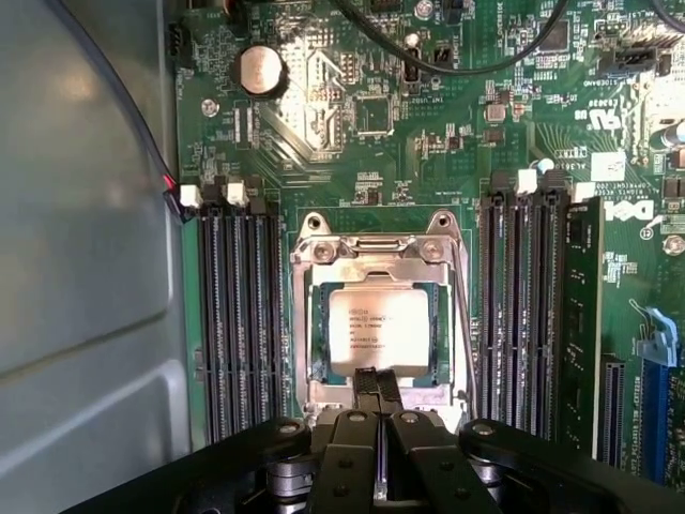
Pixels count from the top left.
1. Does the spot at pixel (245, 486) lie farther from the camera than the green module near (582, 320)? (Y/N)
N
2. Work out how far the metal-framed socket near (311, 257) is from the camera's viewpoint. I need it in cm. Digits only.
18.4
3. the camera and the spot at pixel (394, 409) less than 6 cm apart? (Y/N)
N
